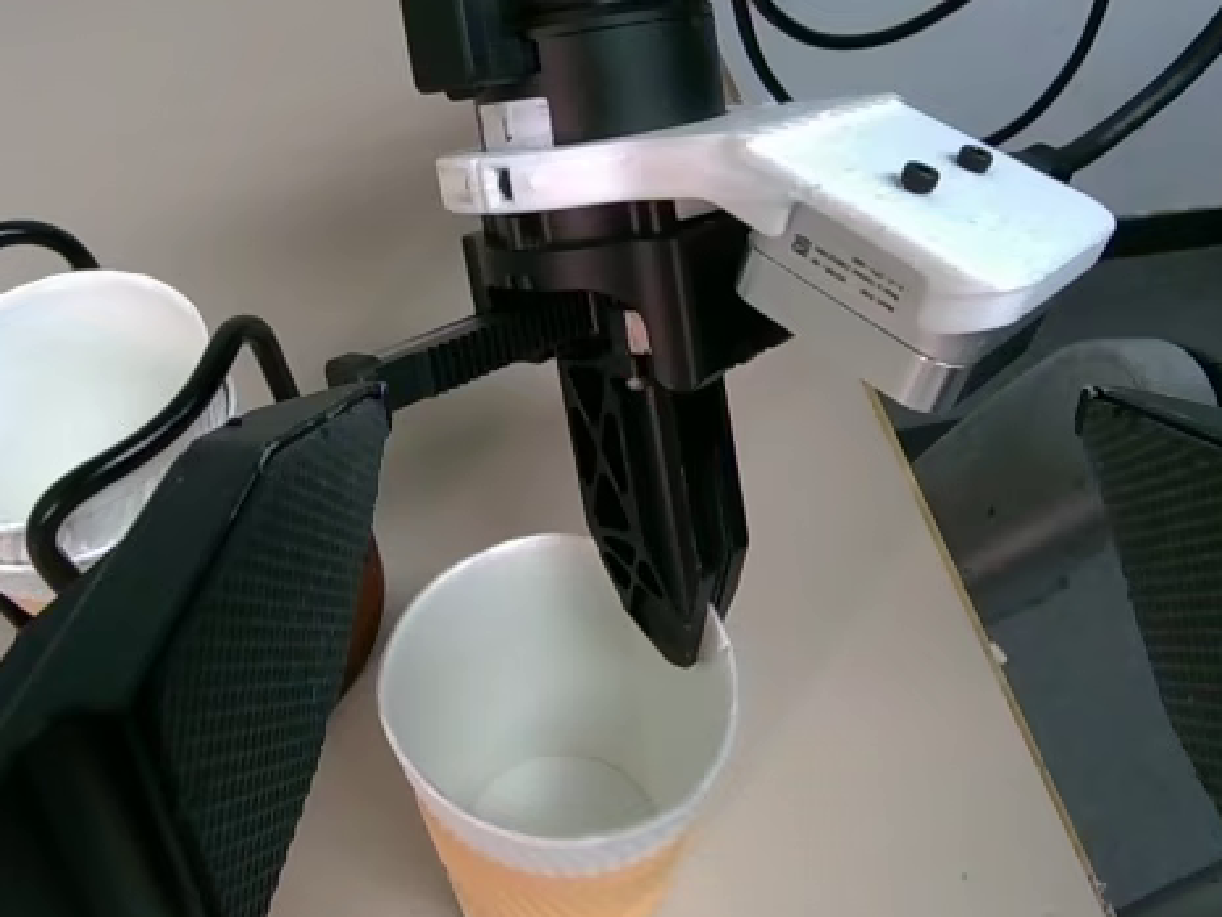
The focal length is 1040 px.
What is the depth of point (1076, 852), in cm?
26.4
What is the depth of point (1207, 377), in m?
0.47
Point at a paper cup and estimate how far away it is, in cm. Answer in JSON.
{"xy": [563, 758], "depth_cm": 27.2}
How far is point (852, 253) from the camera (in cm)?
14.7
